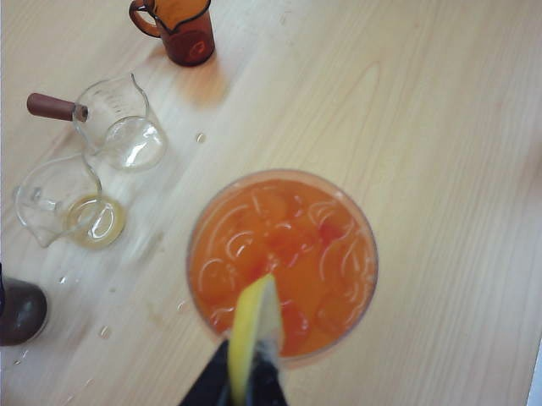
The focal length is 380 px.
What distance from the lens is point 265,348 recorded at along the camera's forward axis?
95 millimetres

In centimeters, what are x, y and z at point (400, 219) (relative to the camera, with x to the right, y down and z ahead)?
(10.9, 1.4, 34.4)

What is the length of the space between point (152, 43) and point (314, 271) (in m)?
0.348

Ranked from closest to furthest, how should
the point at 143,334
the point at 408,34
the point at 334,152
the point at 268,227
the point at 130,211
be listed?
the point at 268,227
the point at 143,334
the point at 130,211
the point at 334,152
the point at 408,34

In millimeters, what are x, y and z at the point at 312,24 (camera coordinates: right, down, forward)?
(37, -191, 412)

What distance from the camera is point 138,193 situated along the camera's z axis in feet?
1.135

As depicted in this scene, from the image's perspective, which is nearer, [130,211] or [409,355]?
[409,355]

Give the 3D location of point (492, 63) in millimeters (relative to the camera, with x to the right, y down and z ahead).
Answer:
(223, -147, 402)

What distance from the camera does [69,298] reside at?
315 millimetres

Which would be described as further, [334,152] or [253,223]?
[334,152]

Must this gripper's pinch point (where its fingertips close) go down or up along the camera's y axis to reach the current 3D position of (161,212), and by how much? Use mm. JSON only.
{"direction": "up", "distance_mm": 30}

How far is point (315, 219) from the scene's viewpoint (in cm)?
15.2

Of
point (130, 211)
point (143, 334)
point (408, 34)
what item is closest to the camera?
point (143, 334)

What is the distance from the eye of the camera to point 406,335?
0.313m

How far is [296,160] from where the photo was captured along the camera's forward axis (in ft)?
1.182

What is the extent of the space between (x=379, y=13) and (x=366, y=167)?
0.185m

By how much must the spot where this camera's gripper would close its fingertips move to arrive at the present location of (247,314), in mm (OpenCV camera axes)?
(2, -11, 0)

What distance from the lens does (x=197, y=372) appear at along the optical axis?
300 mm

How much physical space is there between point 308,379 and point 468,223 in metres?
0.194

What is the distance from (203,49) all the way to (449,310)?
1.074 ft

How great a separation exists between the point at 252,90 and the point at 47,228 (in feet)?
0.738

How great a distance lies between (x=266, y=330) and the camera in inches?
3.89

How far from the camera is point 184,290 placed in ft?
1.049

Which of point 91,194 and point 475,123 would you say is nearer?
point 91,194

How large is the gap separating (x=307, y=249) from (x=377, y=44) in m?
0.330

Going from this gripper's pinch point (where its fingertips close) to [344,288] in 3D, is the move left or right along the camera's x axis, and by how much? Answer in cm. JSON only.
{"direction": "right", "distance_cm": 3.4}

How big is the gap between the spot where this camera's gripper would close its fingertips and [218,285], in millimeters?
50
